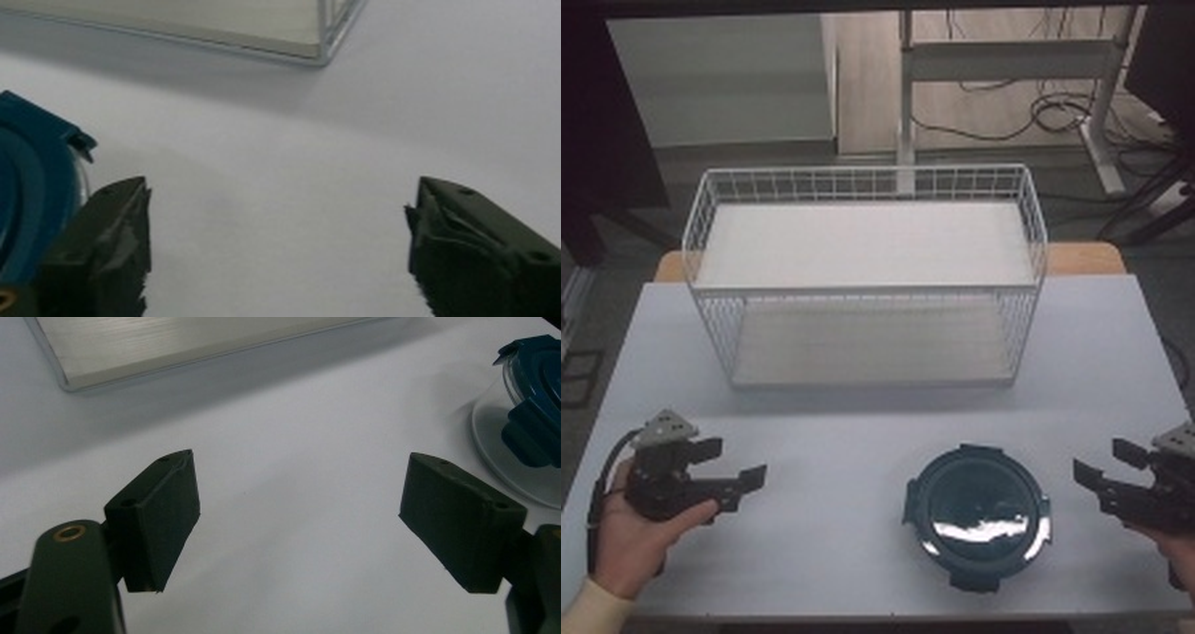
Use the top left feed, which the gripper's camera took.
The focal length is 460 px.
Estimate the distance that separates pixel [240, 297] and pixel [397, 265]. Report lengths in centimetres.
6.7

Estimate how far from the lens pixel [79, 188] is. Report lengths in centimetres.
15.0

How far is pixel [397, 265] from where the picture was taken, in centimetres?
19.1

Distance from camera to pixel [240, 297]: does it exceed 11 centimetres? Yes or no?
Yes.

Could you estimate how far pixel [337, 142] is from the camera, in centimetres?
23.9

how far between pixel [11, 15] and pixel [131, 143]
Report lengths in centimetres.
21.1

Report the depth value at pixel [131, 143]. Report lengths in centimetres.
25.6

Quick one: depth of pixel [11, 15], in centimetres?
36.9

